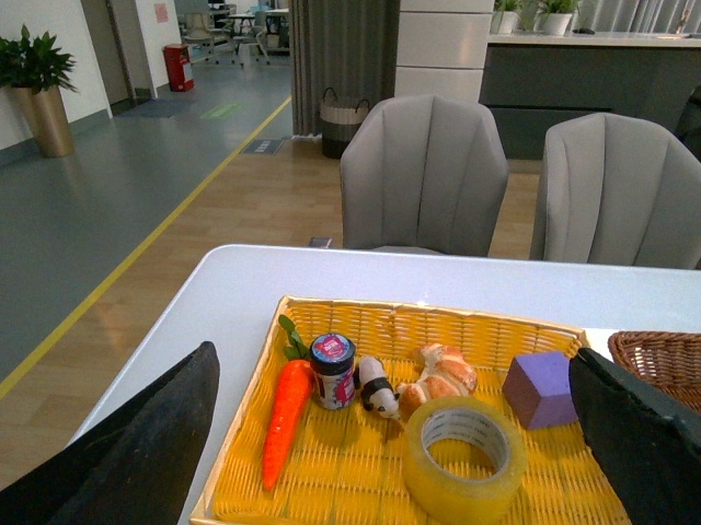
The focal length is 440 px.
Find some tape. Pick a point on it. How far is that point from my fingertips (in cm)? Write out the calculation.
Where the fingertips would meet: pixel (388, 360), depth ≈ 10.2 cm
Tape: pixel (455, 496), depth ≈ 37.0 cm
Ahead = object depth − fingertip depth = 37.0 − 10.2 = 26.8 cm
Right of the fingertips ≈ 8.1 cm
Down from the fingertips ≈ 17.2 cm
Total distance = √(ahead² + right² + down²) = √(26.8² + 8.1² + 17.2²) = 32.9 cm
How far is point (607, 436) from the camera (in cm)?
8.5
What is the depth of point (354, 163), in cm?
102.5
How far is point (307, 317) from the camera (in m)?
0.566
